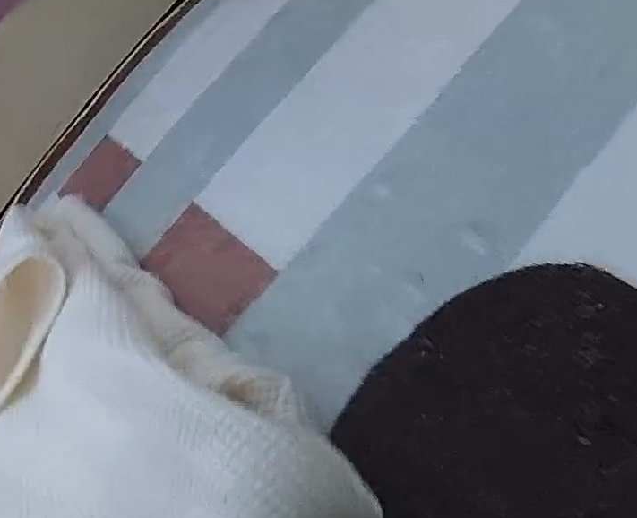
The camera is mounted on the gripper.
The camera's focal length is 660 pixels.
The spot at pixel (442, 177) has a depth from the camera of 18.1 cm.
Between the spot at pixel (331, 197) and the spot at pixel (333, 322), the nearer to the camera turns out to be the spot at pixel (333, 322).
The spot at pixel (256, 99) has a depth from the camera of 27.0 cm.
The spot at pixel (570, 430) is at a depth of 12.0 cm.
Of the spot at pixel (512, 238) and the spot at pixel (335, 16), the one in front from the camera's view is the spot at pixel (512, 238).
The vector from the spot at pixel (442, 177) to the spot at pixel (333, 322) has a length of 5.0 cm.
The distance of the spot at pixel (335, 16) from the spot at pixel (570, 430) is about 20.5 cm.
